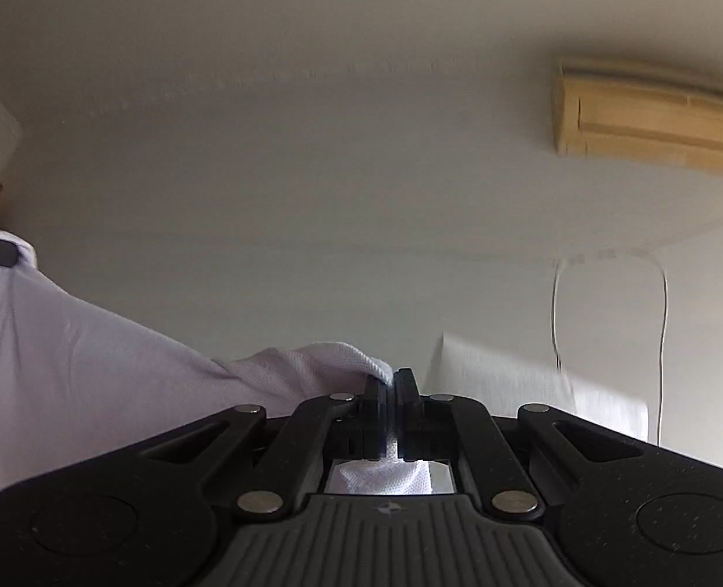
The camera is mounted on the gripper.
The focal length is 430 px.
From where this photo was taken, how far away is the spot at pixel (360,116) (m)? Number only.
1.155
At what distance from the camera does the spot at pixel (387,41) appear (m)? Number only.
1.098
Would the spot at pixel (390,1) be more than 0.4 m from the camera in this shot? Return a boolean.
true
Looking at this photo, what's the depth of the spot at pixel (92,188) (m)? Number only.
1.375
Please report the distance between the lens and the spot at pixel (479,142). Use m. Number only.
1.030
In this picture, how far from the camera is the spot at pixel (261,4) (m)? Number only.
1.042
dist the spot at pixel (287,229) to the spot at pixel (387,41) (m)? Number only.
0.627
